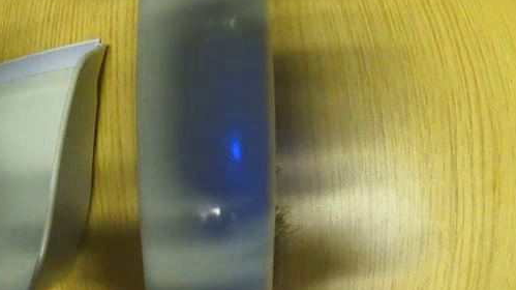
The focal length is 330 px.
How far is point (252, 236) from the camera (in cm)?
9.2
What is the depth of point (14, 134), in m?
0.137
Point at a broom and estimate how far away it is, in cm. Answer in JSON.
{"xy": [204, 147], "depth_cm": 8.7}
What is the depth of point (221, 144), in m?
0.087
